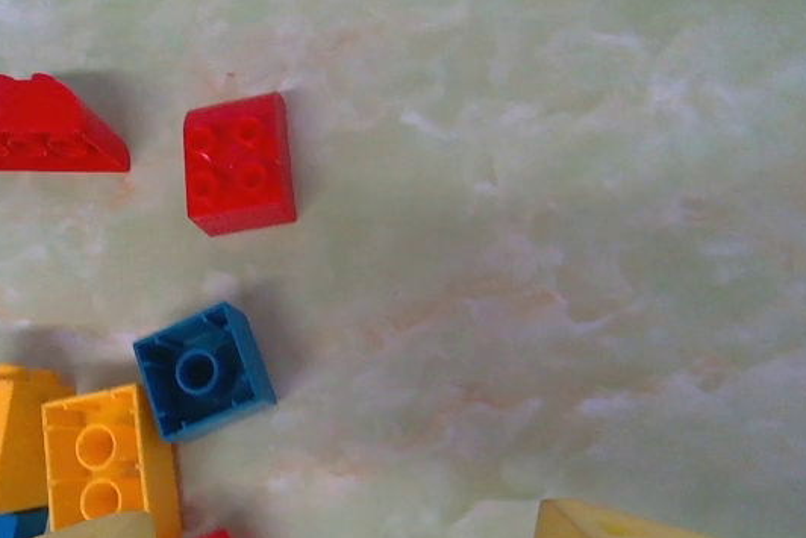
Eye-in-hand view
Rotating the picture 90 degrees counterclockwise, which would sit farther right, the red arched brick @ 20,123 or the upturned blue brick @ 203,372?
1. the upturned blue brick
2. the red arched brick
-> 1
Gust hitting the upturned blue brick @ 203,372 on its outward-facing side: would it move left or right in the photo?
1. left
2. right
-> 2
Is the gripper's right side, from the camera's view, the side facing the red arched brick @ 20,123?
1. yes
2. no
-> 2
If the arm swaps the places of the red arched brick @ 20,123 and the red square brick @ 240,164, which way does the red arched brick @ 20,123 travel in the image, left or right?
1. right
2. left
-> 1
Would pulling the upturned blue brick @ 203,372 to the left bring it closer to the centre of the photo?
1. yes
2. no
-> 2
